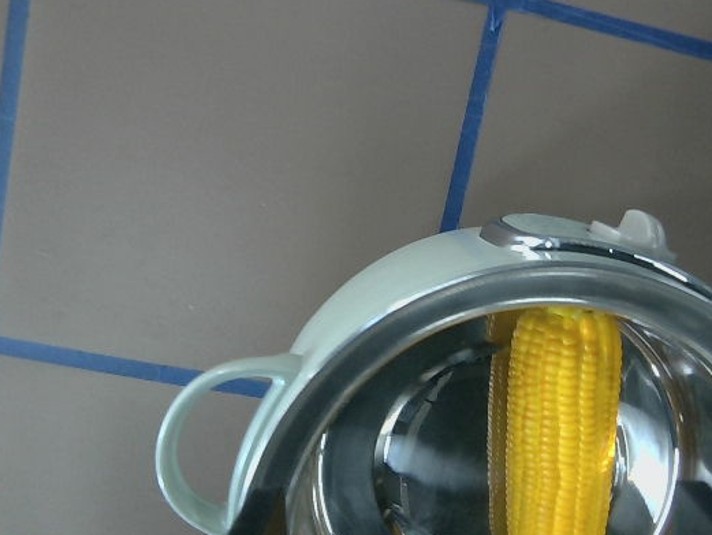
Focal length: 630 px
What is the fingertip distance to the corn at (562,386) (cm)?
Answer: 12.5 centimetres.
